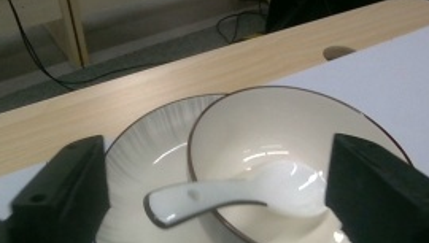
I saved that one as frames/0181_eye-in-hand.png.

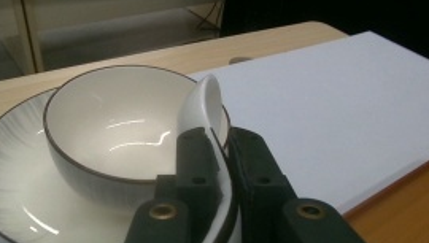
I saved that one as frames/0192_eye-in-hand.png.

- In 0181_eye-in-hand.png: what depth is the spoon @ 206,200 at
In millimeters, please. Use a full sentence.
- Along the camera's viewing axis, the spoon @ 206,200 is 142 mm out.
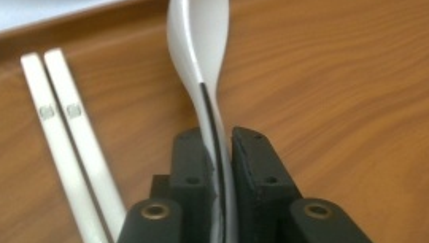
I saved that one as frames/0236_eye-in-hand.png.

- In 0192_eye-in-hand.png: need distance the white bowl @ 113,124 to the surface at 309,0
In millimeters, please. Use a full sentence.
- The vector from the white bowl @ 113,124 to the surface at 309,0 has a length of 1197 mm.
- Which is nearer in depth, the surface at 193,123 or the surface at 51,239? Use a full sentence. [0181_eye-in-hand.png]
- Comparing how far the surface at 193,123 and the surface at 51,239 are from the camera, the nearer is the surface at 51,239.
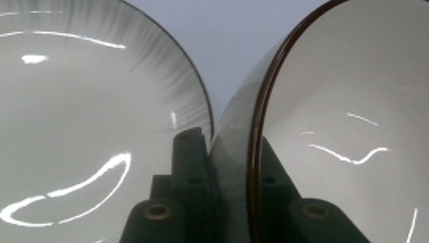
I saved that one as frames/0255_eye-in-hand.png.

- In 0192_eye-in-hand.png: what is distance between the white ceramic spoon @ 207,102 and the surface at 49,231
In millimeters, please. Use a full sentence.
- The 3D distance between the white ceramic spoon @ 207,102 and the surface at 49,231 comes to 152 mm.
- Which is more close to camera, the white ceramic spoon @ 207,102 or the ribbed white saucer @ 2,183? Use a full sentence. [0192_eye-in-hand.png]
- Between the white ceramic spoon @ 207,102 and the ribbed white saucer @ 2,183, the one closer to the camera is the white ceramic spoon.
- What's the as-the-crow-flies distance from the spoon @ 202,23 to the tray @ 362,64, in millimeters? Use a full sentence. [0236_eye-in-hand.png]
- Between the spoon @ 202,23 and the tray @ 362,64, the distance is 84 mm.
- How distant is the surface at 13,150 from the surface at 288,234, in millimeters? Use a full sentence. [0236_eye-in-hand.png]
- Going straight from the surface at 288,234 to the surface at 13,150 covers 93 mm.
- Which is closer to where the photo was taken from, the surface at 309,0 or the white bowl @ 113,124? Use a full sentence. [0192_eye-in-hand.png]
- In the depth comparison of the surface at 309,0 and the white bowl @ 113,124, the closer one is the white bowl @ 113,124.
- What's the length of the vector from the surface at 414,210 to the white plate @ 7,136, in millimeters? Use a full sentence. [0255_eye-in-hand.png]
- The straight-line distance between the surface at 414,210 and the white plate @ 7,136 is 211 mm.
